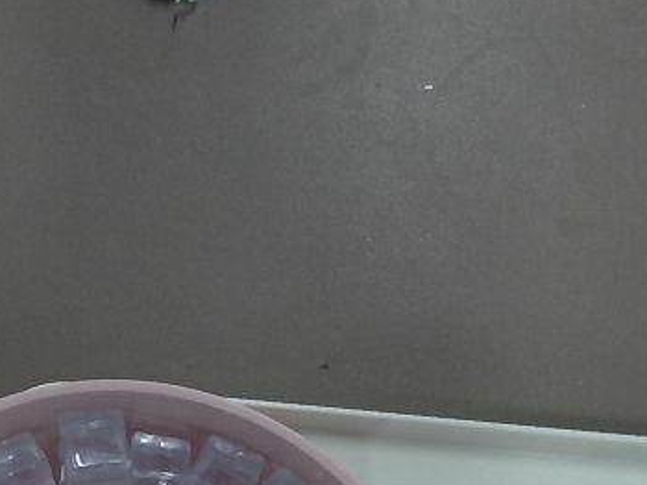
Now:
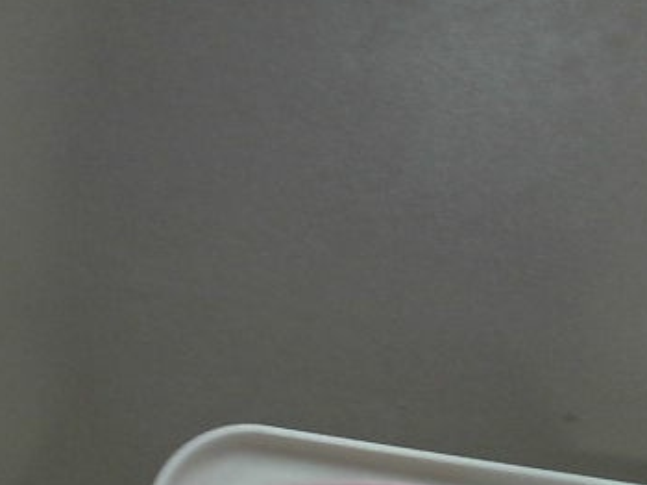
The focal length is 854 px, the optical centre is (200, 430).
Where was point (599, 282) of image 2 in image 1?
[341, 255]
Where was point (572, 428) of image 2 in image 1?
[325, 372]
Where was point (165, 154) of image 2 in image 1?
out of view
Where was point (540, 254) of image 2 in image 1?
[294, 235]
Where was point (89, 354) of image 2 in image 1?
out of view
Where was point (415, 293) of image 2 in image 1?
[196, 269]
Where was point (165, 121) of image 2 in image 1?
out of view
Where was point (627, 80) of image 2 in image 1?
[355, 98]
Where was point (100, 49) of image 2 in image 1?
out of view
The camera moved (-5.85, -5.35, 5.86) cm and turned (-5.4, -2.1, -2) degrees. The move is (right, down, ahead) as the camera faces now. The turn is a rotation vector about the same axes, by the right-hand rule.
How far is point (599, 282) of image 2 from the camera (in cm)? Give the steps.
In image 1: (341, 255)
Lens distortion: small
With the camera's turn undone = (341, 255) rotated by (5.4, 2.1, 2) degrees = (385, 173)
Parallax in x = 385 - 599 = -214 px
Pixels from centre = 385 - 200 = 185 px
Depth = (focal length × move right - pixels from centre × move ahead) / parallax = (854 × (-5.85) - 185 × 5.86) / (-214) = (-4995.9 - 1084.1) / (-214) = -6080 / (-214) = 28.4 cm
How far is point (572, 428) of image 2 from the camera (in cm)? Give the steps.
In image 1: (325, 372)
Lens distortion: small
With the camera's turn undone = (325, 372) rotated by (5.4, 2.1, 2) degrees = (362, 295)
Parallax in x = 362 - 572 = -210 px
Pixels from centre = 362 - 200 = 162 px
Depth = (focal length × move right - pixels from centre × move ahead) / parallax = (854 × (-5.85) - 162 × 5.86) / (-210) = (-4995.9 - 949.32) / (-210) = -5945.22 / (-210) = 28.3 cm
